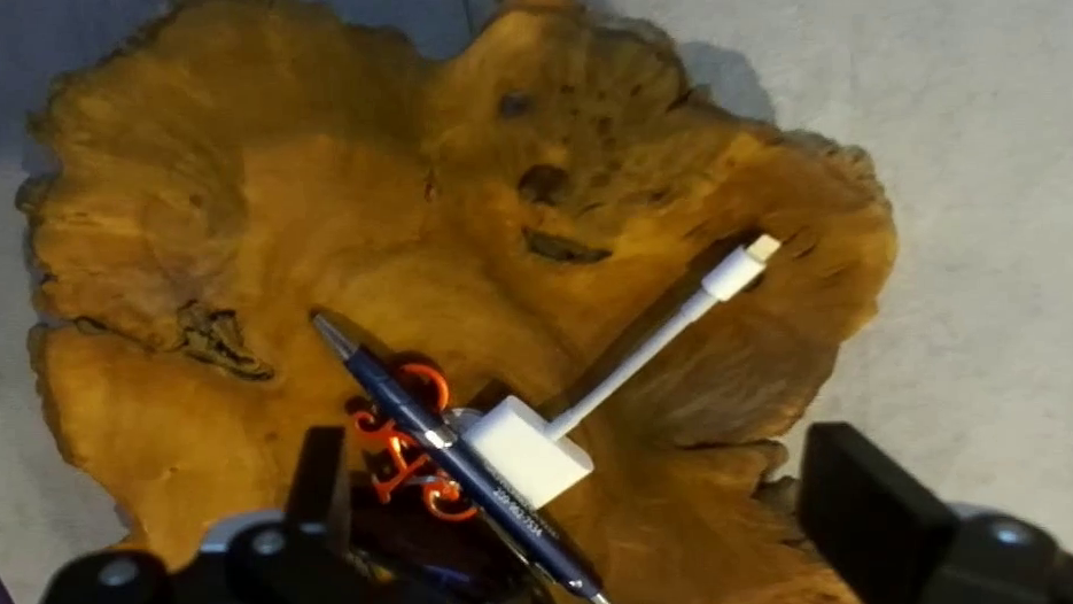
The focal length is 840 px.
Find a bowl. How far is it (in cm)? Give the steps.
Location: (351, 242)
Edge pixels: (29, 260), (856, 333)
Size in pixels = √((856 − 29)² + (333 − 260)²) = 830 px
Actual size ≈ 21.8 cm
Distance = focal length × actual size ÷ size in pixels = 840 × 21.8 ÷ 830 = 22.1 cm
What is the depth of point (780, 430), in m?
0.228
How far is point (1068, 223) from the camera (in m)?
0.248
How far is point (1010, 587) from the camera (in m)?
0.096
